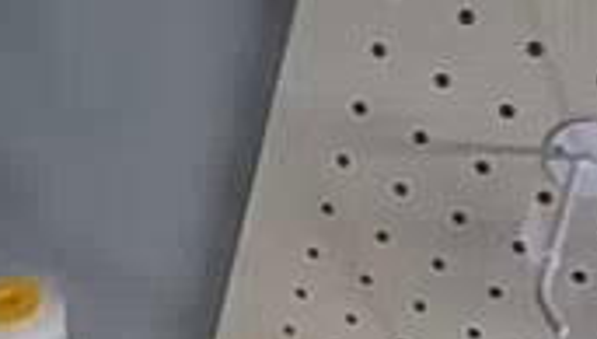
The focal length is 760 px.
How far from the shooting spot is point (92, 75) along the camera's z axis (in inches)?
16.89

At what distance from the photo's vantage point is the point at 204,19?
0.38 metres

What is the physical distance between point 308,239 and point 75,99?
16.1 cm

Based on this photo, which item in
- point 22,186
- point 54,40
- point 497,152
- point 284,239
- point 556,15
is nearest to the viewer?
point 556,15

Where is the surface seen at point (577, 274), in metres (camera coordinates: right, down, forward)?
(0.120, 0.046, 0.312)

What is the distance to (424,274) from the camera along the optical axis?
350 millimetres

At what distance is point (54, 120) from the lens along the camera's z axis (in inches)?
18.17

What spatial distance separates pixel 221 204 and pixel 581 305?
0.20 m

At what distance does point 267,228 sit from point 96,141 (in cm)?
12.8

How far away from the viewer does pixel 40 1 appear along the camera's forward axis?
16.57 inches

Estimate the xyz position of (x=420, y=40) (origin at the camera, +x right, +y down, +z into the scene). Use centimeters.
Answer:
(4.9, -5.1, 29.6)

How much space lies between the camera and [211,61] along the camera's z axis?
38.6cm

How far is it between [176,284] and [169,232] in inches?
1.56

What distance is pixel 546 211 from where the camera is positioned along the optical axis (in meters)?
0.30

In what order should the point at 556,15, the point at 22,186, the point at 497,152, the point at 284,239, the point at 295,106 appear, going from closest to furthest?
the point at 556,15 → the point at 497,152 → the point at 295,106 → the point at 284,239 → the point at 22,186

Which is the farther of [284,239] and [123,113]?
[123,113]

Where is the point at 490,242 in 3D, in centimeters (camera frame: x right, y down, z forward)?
(8.4, 3.2, 32.5)

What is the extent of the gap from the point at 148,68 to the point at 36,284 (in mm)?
122

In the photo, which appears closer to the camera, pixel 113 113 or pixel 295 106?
pixel 295 106

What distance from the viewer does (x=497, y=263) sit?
1.077ft

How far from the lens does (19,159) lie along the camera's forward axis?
1.620ft
